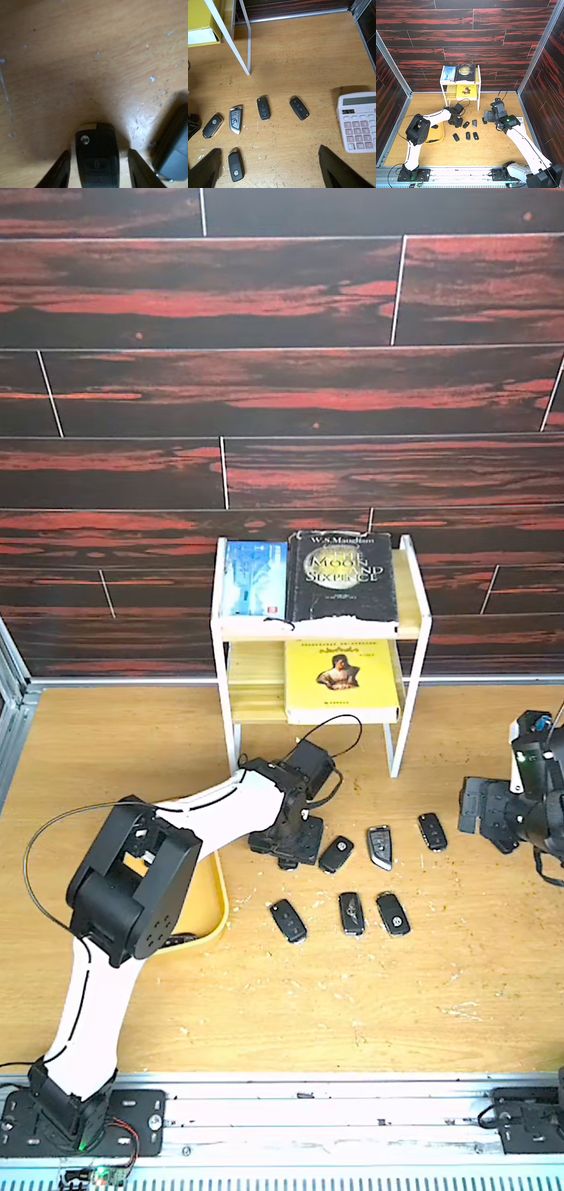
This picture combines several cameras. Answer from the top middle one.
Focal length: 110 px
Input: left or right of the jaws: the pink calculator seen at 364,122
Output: right
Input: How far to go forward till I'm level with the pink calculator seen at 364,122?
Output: roughly 6.1 in
